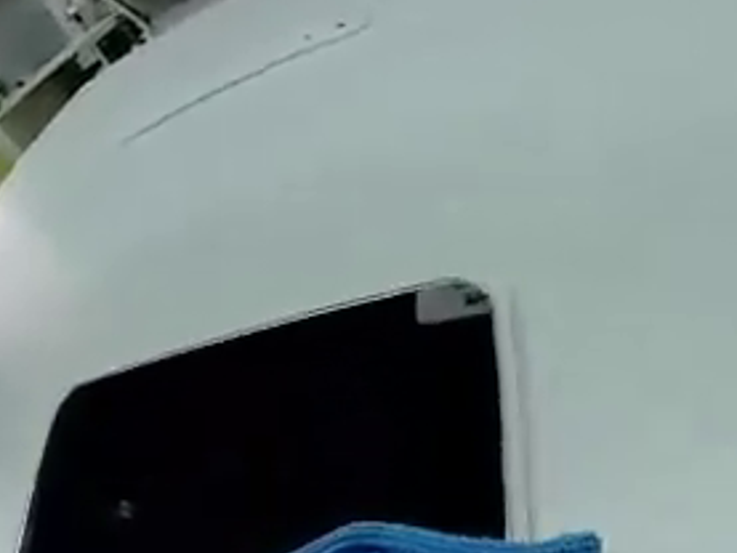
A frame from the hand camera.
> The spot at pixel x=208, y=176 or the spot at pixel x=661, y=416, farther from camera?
Farther: the spot at pixel x=208, y=176
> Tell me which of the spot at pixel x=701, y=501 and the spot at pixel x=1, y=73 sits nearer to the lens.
Closer: the spot at pixel x=701, y=501
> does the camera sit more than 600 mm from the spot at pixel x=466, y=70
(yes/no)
No.
